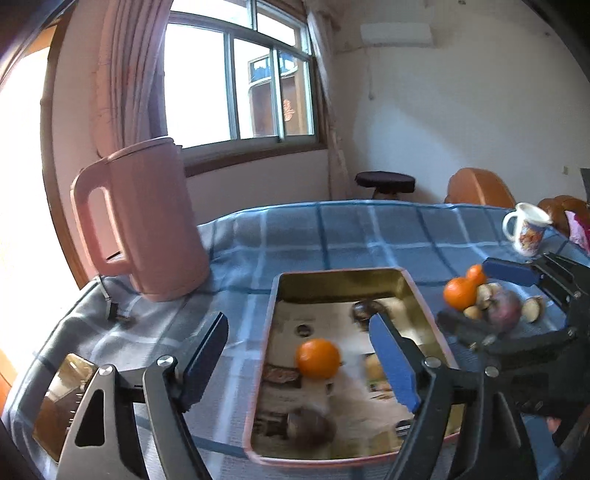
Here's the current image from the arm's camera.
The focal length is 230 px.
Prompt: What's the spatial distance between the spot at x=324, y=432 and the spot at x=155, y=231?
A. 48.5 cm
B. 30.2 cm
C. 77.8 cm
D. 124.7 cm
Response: B

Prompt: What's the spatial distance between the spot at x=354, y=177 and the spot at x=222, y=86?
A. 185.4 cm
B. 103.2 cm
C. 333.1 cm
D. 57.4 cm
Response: A

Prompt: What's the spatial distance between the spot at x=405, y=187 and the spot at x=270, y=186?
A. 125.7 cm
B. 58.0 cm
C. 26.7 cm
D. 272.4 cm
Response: A

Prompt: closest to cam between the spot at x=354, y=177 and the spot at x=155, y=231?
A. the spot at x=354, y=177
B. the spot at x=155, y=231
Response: B

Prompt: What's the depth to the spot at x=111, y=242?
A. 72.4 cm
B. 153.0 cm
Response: A

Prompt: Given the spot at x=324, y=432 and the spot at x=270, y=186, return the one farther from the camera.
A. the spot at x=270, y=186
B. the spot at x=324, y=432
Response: A

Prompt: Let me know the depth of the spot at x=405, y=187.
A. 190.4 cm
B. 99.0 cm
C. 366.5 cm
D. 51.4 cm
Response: A

